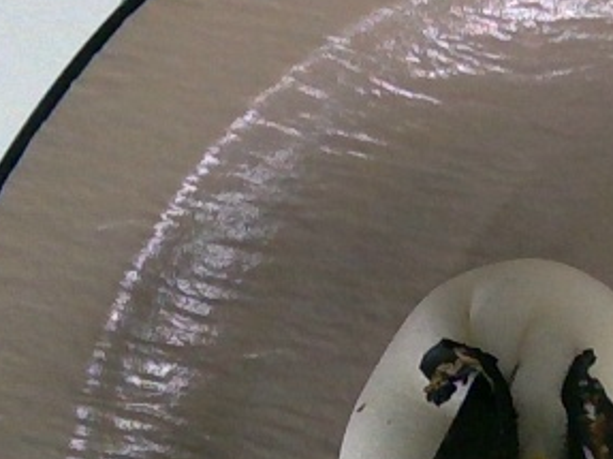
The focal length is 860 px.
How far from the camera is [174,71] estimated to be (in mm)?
157

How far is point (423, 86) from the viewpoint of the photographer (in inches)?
5.78

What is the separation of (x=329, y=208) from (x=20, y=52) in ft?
0.472

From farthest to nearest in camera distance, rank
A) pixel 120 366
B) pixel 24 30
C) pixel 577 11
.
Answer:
pixel 24 30 → pixel 120 366 → pixel 577 11

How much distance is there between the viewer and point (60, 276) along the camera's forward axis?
0.157 metres

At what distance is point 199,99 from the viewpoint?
15.6 centimetres

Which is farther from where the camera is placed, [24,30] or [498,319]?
[24,30]

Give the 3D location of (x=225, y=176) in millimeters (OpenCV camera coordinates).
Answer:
(-14, -10, 156)

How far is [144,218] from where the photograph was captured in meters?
0.157

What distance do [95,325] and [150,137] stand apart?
34mm

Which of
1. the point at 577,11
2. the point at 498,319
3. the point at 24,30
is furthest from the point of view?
the point at 24,30

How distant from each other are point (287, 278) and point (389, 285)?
0.062ft

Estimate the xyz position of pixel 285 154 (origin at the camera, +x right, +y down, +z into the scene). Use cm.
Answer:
(-0.3, -1.3, 15.4)

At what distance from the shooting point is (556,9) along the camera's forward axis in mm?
135

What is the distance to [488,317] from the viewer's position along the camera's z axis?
0.317 ft

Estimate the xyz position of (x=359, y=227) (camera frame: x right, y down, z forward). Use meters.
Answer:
(0.010, 0.000, 0.149)

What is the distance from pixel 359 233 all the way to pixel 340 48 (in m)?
0.033

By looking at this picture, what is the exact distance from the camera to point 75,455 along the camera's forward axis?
0.492 feet

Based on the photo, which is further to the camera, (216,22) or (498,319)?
(216,22)

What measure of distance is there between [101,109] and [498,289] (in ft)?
0.290

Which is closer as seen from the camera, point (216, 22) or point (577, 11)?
point (577, 11)

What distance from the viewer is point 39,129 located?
6.32 inches
